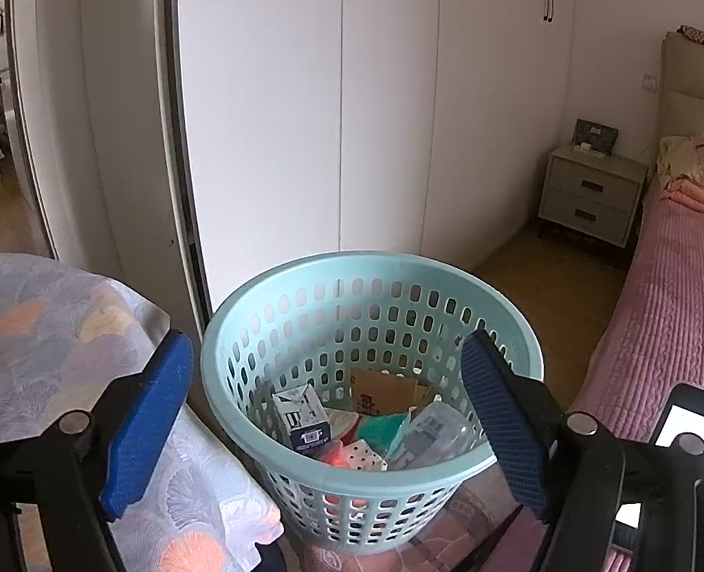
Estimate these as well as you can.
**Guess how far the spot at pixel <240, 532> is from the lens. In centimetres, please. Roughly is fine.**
Around 30 cm.

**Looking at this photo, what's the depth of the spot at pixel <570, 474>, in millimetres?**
Maybe 68 mm.

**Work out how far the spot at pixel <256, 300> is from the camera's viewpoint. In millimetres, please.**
384 mm.

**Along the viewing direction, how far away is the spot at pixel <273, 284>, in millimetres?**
The depth is 398 mm.

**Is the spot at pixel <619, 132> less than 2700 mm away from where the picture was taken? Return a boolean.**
true

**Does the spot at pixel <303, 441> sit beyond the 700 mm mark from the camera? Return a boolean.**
false

